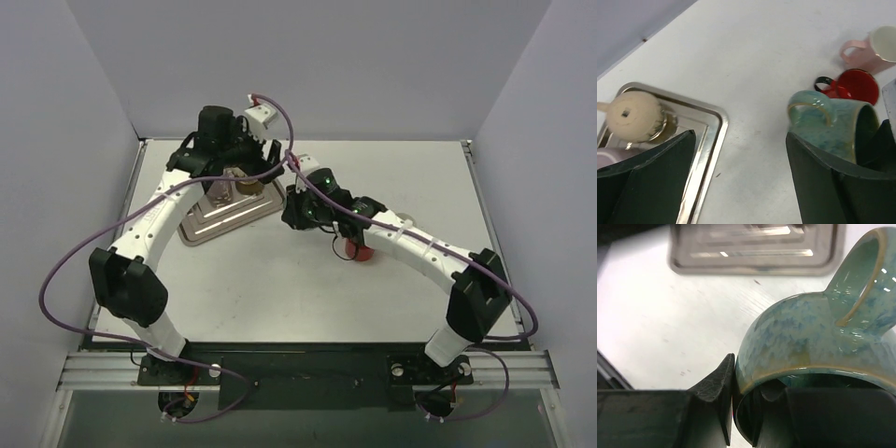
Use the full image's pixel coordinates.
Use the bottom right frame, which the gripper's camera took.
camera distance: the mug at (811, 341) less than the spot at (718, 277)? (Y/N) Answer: Y.
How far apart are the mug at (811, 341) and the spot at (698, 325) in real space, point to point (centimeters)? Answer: Roughly 32.6 cm in a straight line.
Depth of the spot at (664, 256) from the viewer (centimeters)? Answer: Maybe 41.6 cm.
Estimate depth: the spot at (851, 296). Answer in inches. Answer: About 3.4 in.
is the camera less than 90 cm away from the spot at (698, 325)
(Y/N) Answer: Y.
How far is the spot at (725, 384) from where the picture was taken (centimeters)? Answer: I'd say 8.3 cm.
